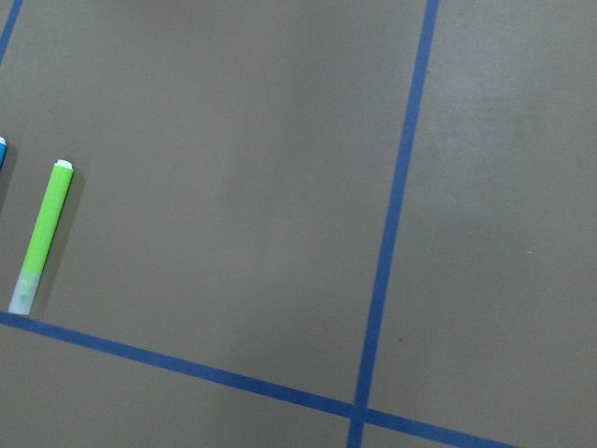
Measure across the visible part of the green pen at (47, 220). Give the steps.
Physical size ≈ 13.6 cm
Edges: (18, 313), (66, 160)
Apparent size = √((66 − 18)² + (313 − 160)²) = 160 px
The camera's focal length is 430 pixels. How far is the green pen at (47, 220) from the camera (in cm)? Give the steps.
Depth = focal length × physical size ÷ apparent size = 430 × 13.6 ÷ 160 = 36.5 cm
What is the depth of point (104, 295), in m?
0.360
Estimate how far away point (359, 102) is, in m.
0.359
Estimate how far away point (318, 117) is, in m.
0.362
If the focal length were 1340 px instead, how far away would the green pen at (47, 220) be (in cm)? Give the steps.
Depth = focal length × physical size ÷ apparent size = 1340 × 13.6 ÷ 160 = 113.9 cm
